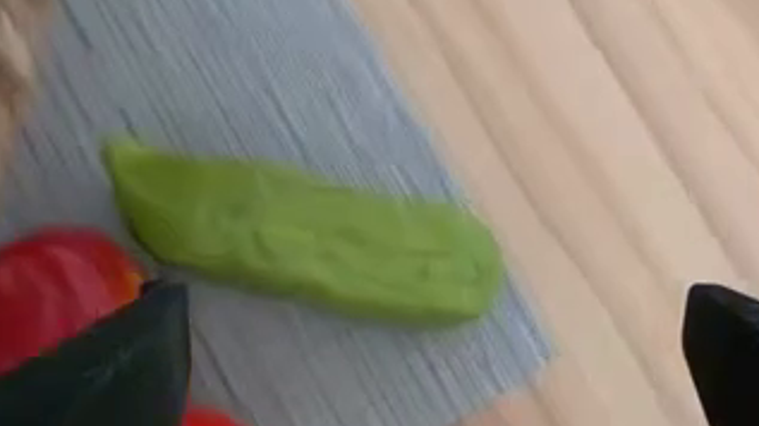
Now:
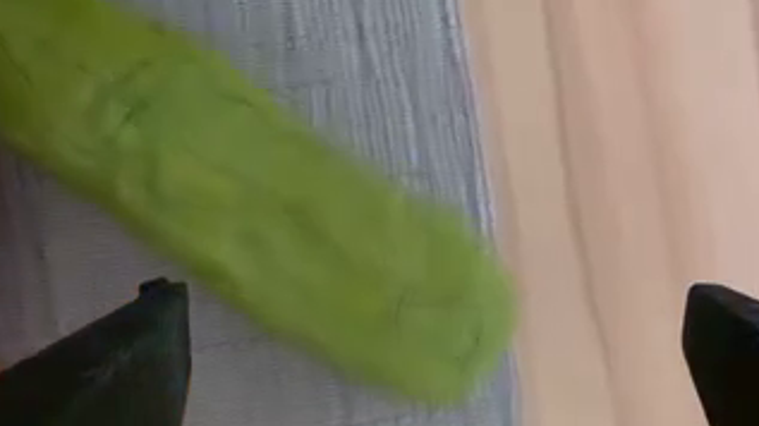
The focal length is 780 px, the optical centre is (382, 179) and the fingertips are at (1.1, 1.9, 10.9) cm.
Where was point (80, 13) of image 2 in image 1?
[183, 170]
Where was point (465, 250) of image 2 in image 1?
[451, 217]
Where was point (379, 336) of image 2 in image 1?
[421, 287]
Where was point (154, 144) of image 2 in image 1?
[254, 225]
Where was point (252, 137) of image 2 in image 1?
[308, 199]
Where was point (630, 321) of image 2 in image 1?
[579, 227]
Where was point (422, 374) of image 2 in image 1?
[457, 301]
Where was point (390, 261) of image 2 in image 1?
[410, 240]
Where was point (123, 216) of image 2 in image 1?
[249, 279]
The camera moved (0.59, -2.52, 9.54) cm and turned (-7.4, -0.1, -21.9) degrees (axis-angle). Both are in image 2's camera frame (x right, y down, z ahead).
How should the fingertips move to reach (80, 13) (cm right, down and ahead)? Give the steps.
Match in image 1: (183, 170)
Lens distortion: small
Corrected for the turn = (183, 170) rotated by (7.4, 0.1, 21.9) degrees = (218, -4)
Shift in x = 218 - 80 = 138 px
Pixels from centre = 218 - 382 = -164 px
Depth = (focal length * move right - pixels from centre * move ahead) / shift = (780 * 0.59 - (-164) * 9.54) / 138 = (460.2 - (-1564.56)) / 138 = 2024.76 / 138 = 14.7 cm
Right of the camera = (x - centre x) * depth / focal length = (80 - 382) * 14.7 / 780 = -5.7 cm
Down from the camera = (y - centre y) * depth / focal length = (13 - 179) * 14.7 / 780 = -3.1 cm
From the fingertips = (right, down, depth) - fingertips = (-5.7, -3.1, 14.7) - (1.1, 1.9, 10.9) = (-6.8, -5.0, 3.8) cm
Is that point where the fingertips would close? no
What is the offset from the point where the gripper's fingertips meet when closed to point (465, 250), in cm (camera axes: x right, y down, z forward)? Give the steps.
Match in image 1: (451, 217)
Lens distortion: small
Corrected for the turn = (451, 217) rotated by (7.4, 0.1, 21.9) degrees = (452, 142)
Shift in y = 142 - 250 = -108 px
Pixels from centre = 142 - 179 = -37 px
Depth = (focal length * move down - pixels from centre * move ahead) / shift = (780 * (-2.52) - (-37) * 9.54) / (-108) = (-1965.6 - (-352.98)) / (-108) = -1612.62 / (-108) = 14.9 cm
Right of the camera = (x - centre x) * depth / focal length = (465 - 382) * 14.9 / 780 = 1.6 cm
Down from the camera = (y - centre y) * depth / focal length = (250 - 179) * 14.9 / 780 = 1.4 cm
From the fingertips = (right, down, depth) - fingertips = (1.6, 1.4, 14.9) - (1.1, 1.9, 10.9) = (0.5, -0.5, 4.0) cm
Is that point where the fingertips would close? no
